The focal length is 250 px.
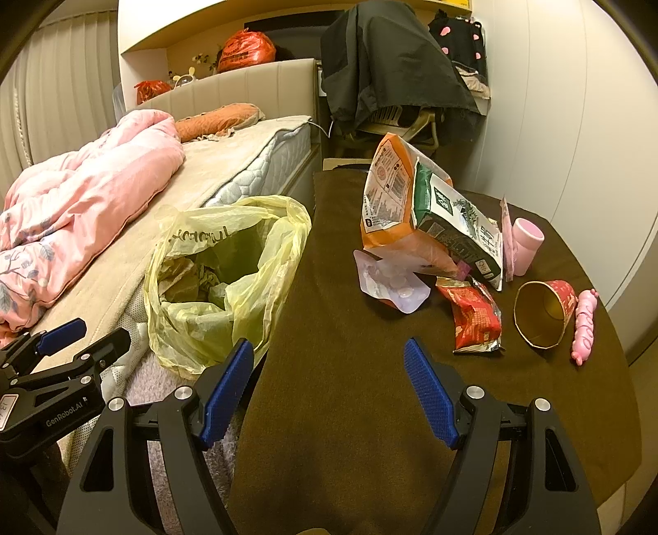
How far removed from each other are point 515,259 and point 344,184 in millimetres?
310

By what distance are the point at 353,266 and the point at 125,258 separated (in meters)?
0.353

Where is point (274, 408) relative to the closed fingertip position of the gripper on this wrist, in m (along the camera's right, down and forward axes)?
(-0.042, 0.063, 0.041)

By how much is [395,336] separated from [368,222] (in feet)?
0.352

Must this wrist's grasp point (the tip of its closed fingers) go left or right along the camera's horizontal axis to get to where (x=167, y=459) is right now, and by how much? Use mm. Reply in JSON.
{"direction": "left", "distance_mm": 43}

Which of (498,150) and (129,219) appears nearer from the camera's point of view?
(129,219)

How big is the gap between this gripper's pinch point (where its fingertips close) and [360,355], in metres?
0.086

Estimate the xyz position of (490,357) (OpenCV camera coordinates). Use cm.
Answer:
(15.6, 7.9, 20.1)

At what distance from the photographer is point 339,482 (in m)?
0.131

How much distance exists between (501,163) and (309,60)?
42.69 inches

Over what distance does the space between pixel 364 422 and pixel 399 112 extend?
1.181 metres

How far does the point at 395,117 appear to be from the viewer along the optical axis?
0.959 metres

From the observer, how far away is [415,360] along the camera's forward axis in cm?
10.2

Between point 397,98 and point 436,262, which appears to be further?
point 397,98

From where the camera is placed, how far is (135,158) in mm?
384

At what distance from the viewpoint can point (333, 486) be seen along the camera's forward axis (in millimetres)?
128

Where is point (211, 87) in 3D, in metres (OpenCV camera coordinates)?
(-0.666, -1.067, 1.031)

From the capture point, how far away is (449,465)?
0.437 feet

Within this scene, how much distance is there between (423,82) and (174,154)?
0.912 metres

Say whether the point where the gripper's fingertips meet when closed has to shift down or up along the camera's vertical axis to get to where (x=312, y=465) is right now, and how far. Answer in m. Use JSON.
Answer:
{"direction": "down", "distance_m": 0.094}

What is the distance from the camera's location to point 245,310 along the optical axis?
24.4 cm

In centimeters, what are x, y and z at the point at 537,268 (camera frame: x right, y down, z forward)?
(33.1, -1.3, 30.4)

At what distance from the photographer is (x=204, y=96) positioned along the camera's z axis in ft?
3.485

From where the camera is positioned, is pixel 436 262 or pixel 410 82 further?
pixel 410 82

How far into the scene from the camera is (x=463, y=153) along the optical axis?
1.397 m

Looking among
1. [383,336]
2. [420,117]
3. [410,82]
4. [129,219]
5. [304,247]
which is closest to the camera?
[383,336]

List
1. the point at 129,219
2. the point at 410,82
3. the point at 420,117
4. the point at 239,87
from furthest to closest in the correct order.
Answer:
the point at 239,87, the point at 420,117, the point at 410,82, the point at 129,219
